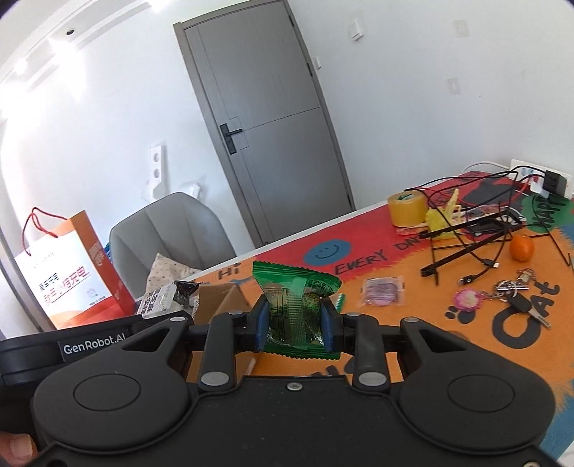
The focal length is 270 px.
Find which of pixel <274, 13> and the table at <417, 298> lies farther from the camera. The more distant is pixel <274, 13>.
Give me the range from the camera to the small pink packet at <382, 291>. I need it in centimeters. Close to 32.3 cm.
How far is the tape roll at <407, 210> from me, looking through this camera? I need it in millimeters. Estimated at 465 mm.
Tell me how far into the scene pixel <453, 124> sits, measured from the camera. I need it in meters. 0.688 m from the camera.
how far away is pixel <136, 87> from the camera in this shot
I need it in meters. 1.459 m or so.
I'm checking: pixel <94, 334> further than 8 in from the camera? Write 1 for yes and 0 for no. 0
